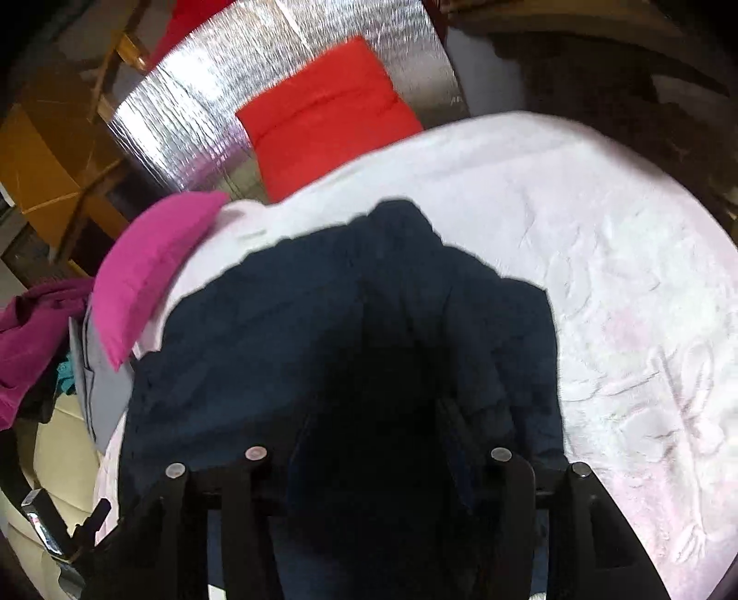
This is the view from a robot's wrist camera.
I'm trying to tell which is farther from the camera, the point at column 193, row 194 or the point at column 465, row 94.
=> The point at column 465, row 94.
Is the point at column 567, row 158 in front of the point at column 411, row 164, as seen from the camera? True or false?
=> True.
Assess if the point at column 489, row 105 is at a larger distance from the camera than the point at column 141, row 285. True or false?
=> True.
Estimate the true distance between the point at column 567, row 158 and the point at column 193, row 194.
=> About 637 mm.
